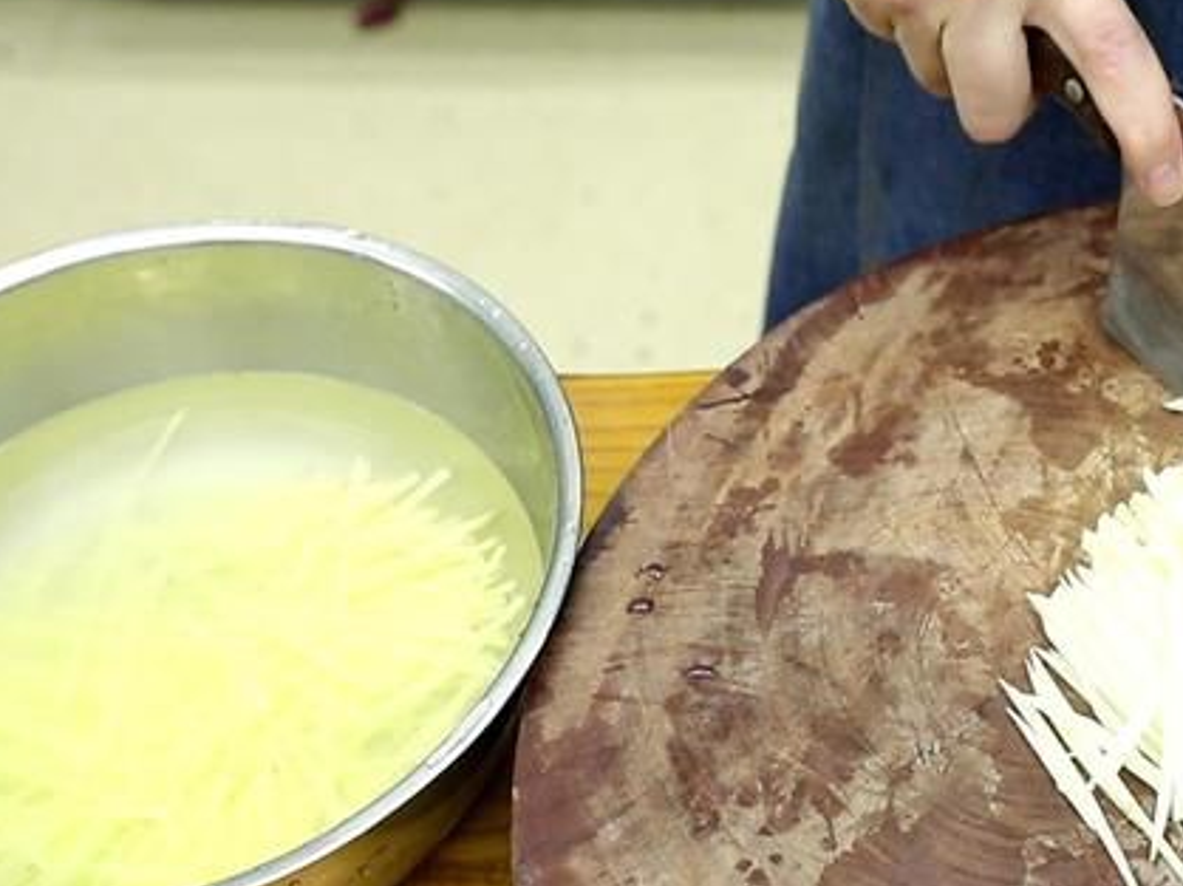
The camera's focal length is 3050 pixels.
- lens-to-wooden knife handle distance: 960 mm
